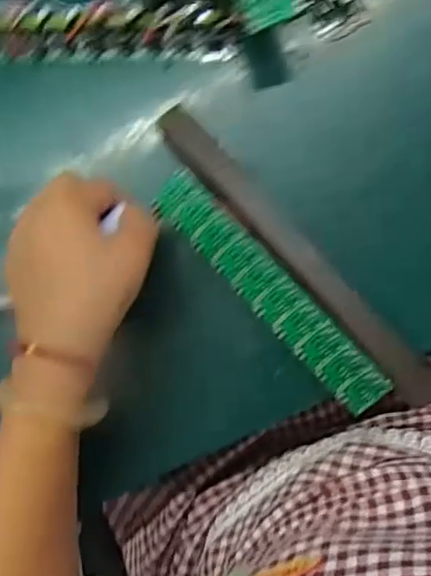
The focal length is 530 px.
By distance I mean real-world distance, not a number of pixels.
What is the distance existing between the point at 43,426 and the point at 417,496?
20.7 centimetres

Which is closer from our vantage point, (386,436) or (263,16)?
(263,16)

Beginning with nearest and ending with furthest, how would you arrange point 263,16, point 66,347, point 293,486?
point 66,347 → point 263,16 → point 293,486

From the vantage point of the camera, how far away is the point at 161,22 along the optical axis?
0.347 meters

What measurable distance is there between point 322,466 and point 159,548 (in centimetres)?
15.1

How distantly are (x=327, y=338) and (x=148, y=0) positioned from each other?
0.775 feet

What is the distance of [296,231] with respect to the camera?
1.092 feet

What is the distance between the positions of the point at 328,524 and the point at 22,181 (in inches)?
11.95

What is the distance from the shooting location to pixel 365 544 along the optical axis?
25.3 centimetres

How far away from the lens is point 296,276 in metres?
0.333

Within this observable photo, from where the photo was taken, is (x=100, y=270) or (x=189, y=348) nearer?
(x=100, y=270)

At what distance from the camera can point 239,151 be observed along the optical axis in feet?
1.118

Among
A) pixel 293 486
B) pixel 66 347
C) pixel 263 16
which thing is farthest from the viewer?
pixel 293 486

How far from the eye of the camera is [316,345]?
13.13 inches

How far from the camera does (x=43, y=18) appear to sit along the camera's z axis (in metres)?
0.352

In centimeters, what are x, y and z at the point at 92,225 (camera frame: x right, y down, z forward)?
(-6.7, -3.4, 29.5)

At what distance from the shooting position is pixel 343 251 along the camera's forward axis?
0.330 metres

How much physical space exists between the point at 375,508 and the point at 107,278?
0.200m

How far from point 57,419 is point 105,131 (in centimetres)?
21.4

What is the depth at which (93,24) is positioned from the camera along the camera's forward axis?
1.161 feet

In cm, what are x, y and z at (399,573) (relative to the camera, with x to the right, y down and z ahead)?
(8.0, 12.3, 22.1)

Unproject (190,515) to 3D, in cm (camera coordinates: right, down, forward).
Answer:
(-2.0, 18.3, 41.5)
